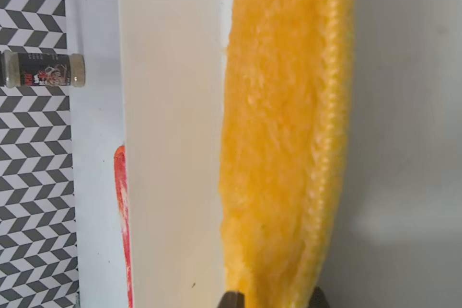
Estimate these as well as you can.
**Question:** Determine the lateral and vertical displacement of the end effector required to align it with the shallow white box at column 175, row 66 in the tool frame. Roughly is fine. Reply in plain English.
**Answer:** Go 29 millimetres left and 49 millimetres up.

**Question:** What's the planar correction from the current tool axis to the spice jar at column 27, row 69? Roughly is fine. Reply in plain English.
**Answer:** Go 248 millimetres left and 27 millimetres down.

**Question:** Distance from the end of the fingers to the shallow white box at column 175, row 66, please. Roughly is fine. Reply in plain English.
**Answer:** My estimate: 79 millimetres.

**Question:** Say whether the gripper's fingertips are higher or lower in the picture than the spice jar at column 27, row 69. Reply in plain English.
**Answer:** The gripper's fingertips are lower in the picture.

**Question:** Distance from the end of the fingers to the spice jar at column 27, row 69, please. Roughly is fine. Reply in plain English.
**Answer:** My estimate: 372 millimetres.

